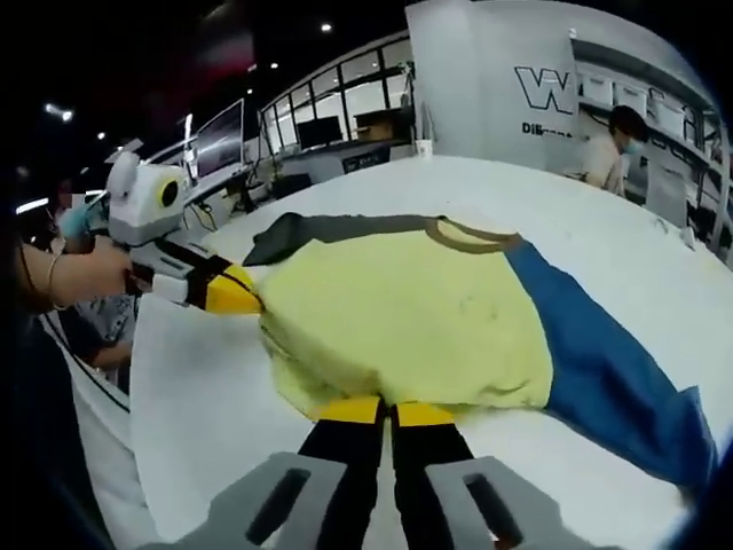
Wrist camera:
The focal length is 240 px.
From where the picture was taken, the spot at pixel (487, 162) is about 29.1in away.
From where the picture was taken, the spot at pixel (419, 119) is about 80.6in away.
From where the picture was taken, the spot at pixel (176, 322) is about 9.8in away.
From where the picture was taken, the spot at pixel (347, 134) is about 148.3in away.
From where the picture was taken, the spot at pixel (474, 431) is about 4.5in away.
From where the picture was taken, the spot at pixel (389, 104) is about 115.9in away.
